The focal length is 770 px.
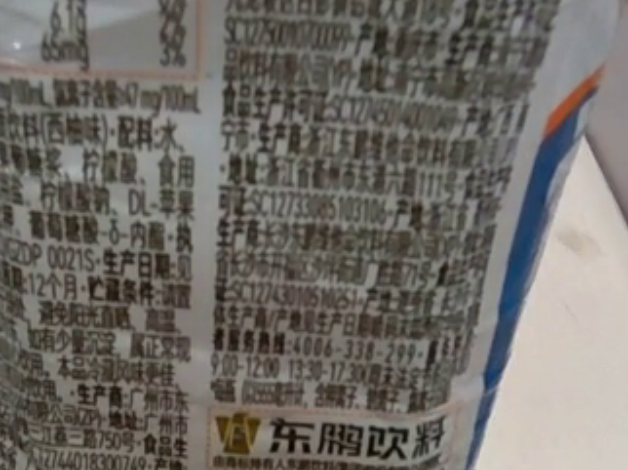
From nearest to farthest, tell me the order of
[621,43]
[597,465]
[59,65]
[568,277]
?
[59,65] → [597,465] → [568,277] → [621,43]

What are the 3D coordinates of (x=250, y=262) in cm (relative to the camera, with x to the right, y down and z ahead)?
(-0.6, 0.3, 6.8)

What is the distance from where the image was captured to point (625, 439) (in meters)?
0.557

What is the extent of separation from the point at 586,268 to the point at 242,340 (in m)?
0.630

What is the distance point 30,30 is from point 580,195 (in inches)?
27.38

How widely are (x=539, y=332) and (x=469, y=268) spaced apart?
22.35 inches

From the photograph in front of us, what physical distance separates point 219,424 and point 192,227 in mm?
19

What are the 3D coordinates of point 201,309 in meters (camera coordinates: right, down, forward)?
(-0.010, 0.007, 0.069)

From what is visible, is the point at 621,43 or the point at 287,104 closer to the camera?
the point at 287,104

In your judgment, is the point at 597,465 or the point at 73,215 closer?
the point at 73,215

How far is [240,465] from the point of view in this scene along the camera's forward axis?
0.073m

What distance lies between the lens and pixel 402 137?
0.066 metres

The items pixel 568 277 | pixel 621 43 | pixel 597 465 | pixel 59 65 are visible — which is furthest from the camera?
pixel 621 43

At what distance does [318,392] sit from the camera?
7.2cm

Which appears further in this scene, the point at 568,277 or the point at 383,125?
the point at 568,277

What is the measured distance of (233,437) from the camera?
72mm

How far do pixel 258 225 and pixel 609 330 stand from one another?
0.605 m

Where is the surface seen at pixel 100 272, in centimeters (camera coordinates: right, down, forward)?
(-1.9, 0.3, 6.8)

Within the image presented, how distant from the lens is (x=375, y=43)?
0.063 metres

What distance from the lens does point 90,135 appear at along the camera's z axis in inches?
2.55

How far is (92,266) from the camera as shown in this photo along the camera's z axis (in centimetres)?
6.7

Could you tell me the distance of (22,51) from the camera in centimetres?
6.3
